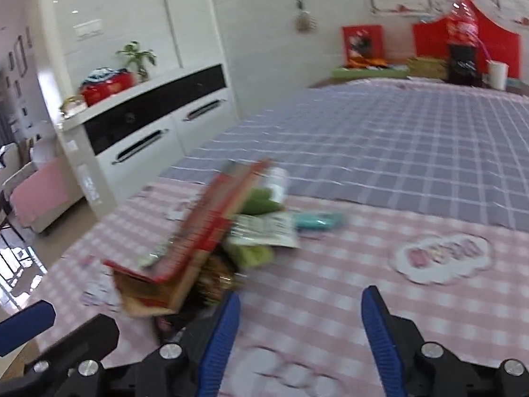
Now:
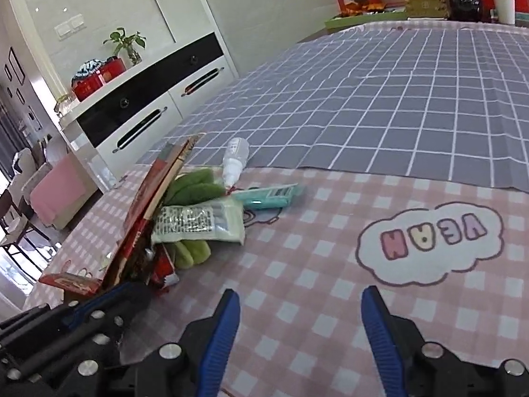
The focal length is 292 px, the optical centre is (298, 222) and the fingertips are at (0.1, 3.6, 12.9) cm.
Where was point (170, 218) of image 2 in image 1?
[241, 224]
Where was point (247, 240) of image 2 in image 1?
[300, 250]
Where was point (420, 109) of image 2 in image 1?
[426, 163]
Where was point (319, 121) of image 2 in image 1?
[344, 164]
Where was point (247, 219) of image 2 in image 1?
[298, 234]
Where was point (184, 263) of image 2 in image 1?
[246, 264]
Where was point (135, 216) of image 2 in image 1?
[206, 217]
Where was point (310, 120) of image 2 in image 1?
[335, 162]
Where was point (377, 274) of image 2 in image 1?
[408, 276]
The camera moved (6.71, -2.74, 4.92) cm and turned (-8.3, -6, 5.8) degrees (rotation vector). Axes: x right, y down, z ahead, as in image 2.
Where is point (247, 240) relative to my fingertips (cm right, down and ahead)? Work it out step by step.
In image 1: (300, 250)
Lens distortion: small
Corrected for the turn = (300, 250) rotated by (8.3, 6, -5.8) degrees = (331, 206)
Disparity in x = 331 - 247 = 84 px
Pixels from centre = 331 - 298 = 33 px
Depth = (focal length * move right - pixels from centre * move ahead) / disparity = (292 * 6.71 - 33 * 4.92) / 84 = (1959.32 - 162.36) / 84 = 1796.96 / 84 = 21.4 cm
Right of the camera = (x - centre x) * depth / focal length = (247 - 298) * 21.4 / 292 = -3.7 cm
Down from the camera = (y - centre y) * depth / focal length = (240 - 222) * 21.4 / 292 = 1.3 cm
From the fingertips = (right, down, depth) - fingertips = (-3.7, 1.3, 21.4) - (0.1, 3.6, 12.9) = (-3.8, -2.3, 8.5) cm
Between the fingers? no
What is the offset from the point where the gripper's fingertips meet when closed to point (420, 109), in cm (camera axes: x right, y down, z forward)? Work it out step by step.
In image 1: (426, 163)
Lens distortion: large, but it has little effect on this depth
Corrected for the turn = (426, 163) rotated by (8.3, 6, -5.8) degrees = (462, 97)
Disparity in x = 462 - 420 = 42 px
Pixels from centre = 462 - 298 = 164 px
Depth = (focal length * move right - pixels from centre * move ahead) / disparity = (292 * 6.71 - 164 * 4.92) / 42 = (1959.32 - 806.88) / 42 = 1152.44 / 42 = 27.4 cm
Right of the camera: about 12.9 cm
Down from the camera: about -11.9 cm
From the fingertips = (right, down, depth) - fingertips = (12.9, -11.9, 27.4) - (0.1, 3.6, 12.9) = (12.8, -15.5, 14.5) cm
Between the fingers? no
